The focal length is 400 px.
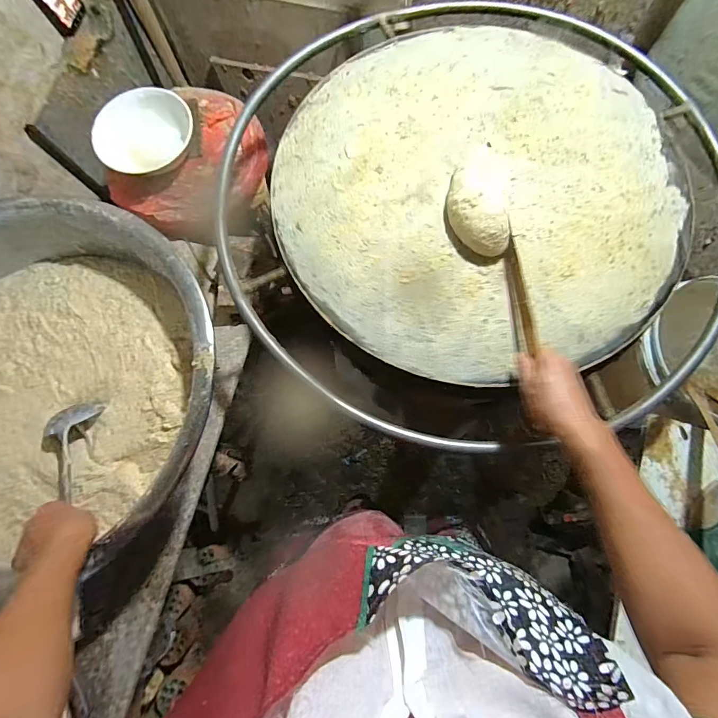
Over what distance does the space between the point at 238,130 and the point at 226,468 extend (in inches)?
26.94

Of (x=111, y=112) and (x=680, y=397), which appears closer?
(x=680, y=397)

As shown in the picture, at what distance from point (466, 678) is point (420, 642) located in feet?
0.10

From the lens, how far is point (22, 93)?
0.83m

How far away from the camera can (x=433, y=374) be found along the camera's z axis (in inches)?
21.15

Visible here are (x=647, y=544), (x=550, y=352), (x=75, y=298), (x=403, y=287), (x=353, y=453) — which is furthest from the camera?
(x=353, y=453)

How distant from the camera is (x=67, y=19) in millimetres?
851

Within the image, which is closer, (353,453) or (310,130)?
(310,130)

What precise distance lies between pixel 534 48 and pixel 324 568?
0.87 m

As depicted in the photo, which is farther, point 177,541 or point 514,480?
point 514,480

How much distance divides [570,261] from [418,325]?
0.24 meters

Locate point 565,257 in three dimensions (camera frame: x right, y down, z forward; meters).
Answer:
(0.304, -0.150, 0.564)

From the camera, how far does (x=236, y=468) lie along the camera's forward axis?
0.96 metres

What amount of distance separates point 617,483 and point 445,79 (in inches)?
26.20

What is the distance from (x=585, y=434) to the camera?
1.305ft

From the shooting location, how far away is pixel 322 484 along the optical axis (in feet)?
4.44

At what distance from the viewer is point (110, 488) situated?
642 millimetres

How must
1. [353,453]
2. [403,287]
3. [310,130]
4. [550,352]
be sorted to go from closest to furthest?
[550,352]
[403,287]
[310,130]
[353,453]

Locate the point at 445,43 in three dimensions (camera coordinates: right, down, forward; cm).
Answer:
(15.3, -55.5, 67.6)

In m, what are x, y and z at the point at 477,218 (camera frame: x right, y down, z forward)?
(0.164, -0.194, 0.533)

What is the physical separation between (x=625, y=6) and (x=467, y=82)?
1.409 feet

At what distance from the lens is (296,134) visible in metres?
0.65

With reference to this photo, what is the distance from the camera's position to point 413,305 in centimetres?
56.4
